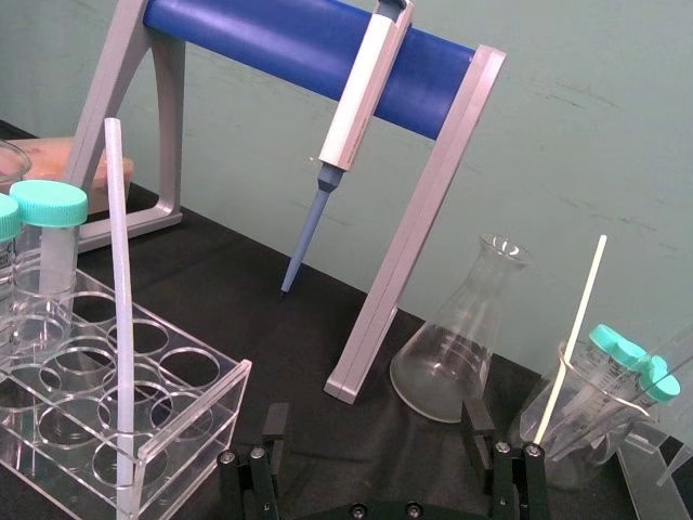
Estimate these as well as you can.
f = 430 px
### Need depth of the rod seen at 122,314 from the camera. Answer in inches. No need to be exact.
The camera is separated from the rod seen at 122,314 by 8 inches.

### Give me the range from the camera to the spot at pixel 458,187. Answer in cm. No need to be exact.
The range from the camera to the spot at pixel 458,187 is 70 centimetres.

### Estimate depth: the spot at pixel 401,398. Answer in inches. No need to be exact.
The range from the camera to the spot at pixel 401,398 is 14 inches.

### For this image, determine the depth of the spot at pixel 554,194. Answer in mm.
Looking through the camera, the spot at pixel 554,194 is about 655 millimetres away.

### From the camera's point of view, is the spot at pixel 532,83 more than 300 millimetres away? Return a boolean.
true

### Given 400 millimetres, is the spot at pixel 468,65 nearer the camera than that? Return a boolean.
true

